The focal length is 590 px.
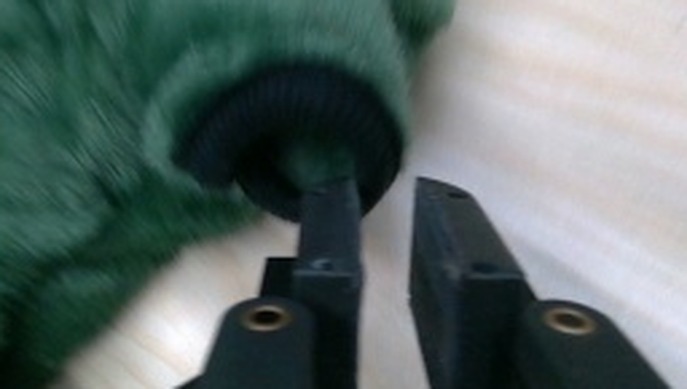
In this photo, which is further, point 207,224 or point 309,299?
point 207,224

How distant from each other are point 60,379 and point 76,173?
51 mm

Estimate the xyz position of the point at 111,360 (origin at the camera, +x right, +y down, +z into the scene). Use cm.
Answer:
(-5.7, 4.1, 14.3)

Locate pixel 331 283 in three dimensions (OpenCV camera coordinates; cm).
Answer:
(-0.2, 1.1, 7.4)

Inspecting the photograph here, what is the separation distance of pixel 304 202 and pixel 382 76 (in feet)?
0.09

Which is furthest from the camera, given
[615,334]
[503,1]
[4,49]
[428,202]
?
[503,1]

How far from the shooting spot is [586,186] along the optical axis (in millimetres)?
151

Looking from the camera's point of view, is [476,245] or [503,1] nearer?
[476,245]

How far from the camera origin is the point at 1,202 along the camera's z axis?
0.425ft

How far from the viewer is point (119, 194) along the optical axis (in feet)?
0.45

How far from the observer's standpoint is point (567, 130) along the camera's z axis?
0.16 meters

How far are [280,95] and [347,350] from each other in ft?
0.13

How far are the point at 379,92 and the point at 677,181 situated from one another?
95mm

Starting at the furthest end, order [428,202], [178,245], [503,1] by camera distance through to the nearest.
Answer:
[503,1] → [178,245] → [428,202]

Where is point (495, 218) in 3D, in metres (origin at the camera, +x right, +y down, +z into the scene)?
(0.038, 0.006, 0.150)

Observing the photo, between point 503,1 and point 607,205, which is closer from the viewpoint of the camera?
point 607,205

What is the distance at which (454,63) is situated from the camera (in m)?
0.17

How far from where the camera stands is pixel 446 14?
156mm

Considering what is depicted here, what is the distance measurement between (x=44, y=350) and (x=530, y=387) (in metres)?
0.12

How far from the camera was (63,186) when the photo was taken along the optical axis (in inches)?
5.18

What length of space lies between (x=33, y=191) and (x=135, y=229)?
2.5 centimetres

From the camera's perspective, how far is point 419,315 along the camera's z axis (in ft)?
0.31

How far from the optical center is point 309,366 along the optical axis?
0.205ft
